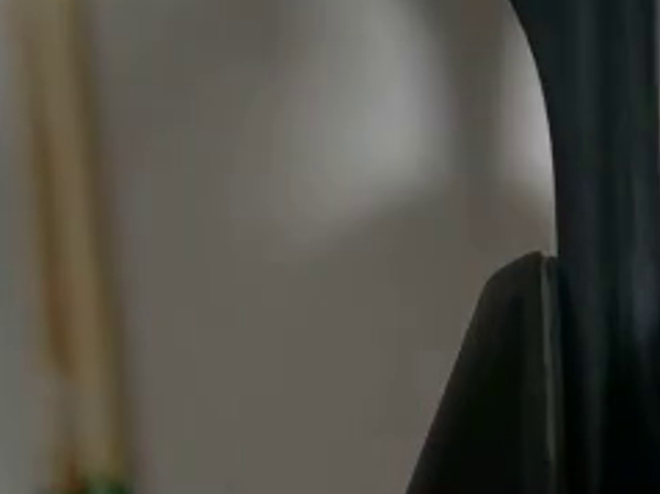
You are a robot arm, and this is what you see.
depth from camera for pixel [459, 260]
Use inches. -> 7.6
At what distance from the camera does pixel [484, 178] appear? Use inches. -> 7.7
Taking depth into account, what's the distance between pixel [445, 324] and pixel [368, 412]? Use inches. -> 1.0
Please verify whether the lens is less than 20 inches from pixel [327, 415]. -> Yep
Compute the depth of pixel [368, 412] in camera coordinates. Use inches. -> 7.7
distance from camera to pixel [445, 324]? Use inches. -> 7.7
Estimate the true distance between pixel [484, 178] and pixel [327, 415]. Use inches. -> 2.4
